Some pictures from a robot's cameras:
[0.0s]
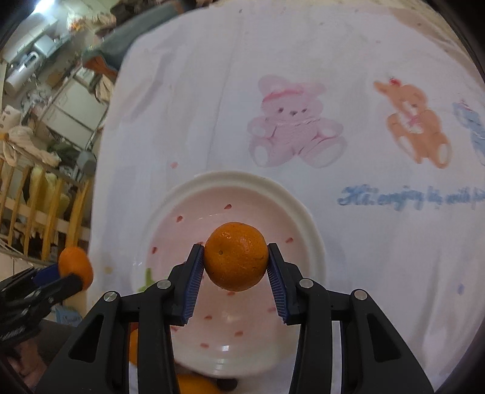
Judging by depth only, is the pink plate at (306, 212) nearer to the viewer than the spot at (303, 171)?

Yes

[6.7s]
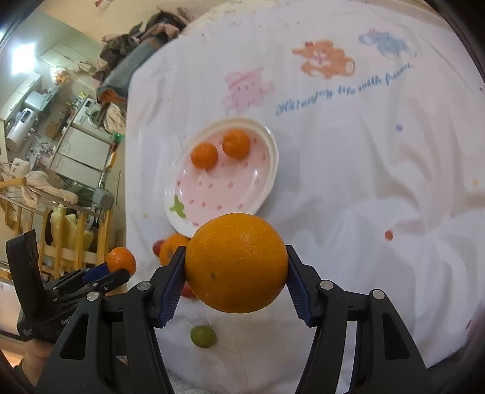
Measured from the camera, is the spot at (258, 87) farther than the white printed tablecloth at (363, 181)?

Yes

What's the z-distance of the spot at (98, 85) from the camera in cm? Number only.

57.7

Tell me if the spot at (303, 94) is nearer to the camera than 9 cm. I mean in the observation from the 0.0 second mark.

No

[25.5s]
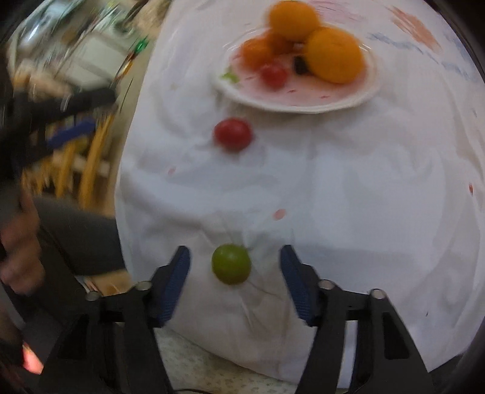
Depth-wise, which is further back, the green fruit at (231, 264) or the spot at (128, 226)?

spot at (128, 226)

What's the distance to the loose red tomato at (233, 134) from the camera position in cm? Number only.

16.2

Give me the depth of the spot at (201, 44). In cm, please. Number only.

22.5

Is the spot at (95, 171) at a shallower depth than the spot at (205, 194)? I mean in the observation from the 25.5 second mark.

No

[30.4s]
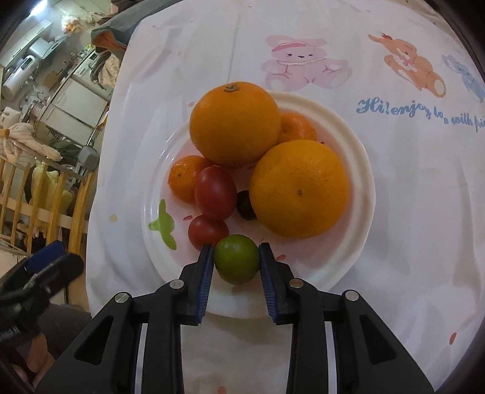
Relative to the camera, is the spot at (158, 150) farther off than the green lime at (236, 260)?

Yes

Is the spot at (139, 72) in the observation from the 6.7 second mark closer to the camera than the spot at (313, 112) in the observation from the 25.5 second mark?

No

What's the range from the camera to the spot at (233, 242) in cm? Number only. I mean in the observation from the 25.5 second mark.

15.3

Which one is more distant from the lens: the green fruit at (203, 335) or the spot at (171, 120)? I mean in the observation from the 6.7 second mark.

spot at (171, 120)

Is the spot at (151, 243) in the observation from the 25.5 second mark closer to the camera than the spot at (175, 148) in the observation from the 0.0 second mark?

Yes

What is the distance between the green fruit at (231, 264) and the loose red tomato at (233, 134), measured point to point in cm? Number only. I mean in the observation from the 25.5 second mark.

11.1

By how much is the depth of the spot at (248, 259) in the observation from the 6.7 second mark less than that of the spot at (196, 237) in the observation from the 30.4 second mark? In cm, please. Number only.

5.5

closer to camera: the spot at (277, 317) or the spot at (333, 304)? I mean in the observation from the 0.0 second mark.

spot at (333, 304)

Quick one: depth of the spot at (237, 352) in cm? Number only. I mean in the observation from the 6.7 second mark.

16.9

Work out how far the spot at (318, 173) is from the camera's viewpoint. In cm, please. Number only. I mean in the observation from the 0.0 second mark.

16.4

